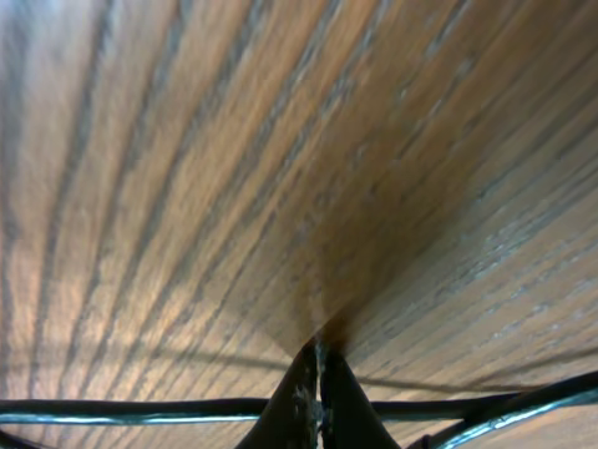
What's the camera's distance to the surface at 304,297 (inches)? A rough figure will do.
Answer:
The surface at 304,297 sits about 3 in away.
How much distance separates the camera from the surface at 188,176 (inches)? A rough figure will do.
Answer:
Maybe 2 in.
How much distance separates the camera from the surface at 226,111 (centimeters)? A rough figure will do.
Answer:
Somewhere near 5 cm.
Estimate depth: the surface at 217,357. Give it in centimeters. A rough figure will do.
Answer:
About 10 cm.
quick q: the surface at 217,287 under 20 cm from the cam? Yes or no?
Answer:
yes
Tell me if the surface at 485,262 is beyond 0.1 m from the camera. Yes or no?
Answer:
no
